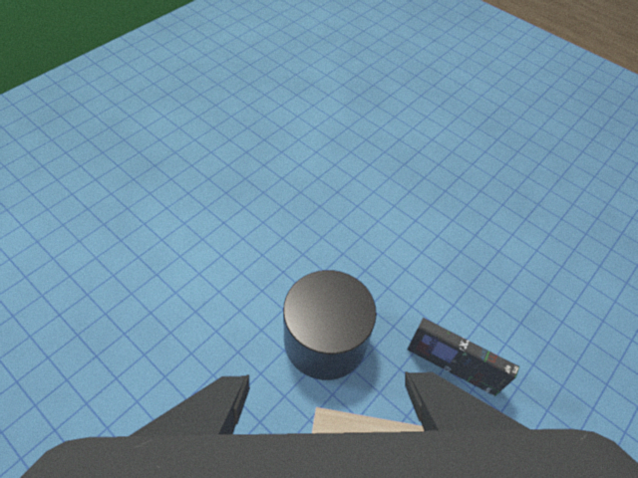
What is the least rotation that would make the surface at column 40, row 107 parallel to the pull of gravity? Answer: 90°
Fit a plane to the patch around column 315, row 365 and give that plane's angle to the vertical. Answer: 0°
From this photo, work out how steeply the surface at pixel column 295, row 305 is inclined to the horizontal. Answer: 0°
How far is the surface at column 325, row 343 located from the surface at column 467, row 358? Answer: 8 centimeters
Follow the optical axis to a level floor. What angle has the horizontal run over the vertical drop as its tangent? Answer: 35°
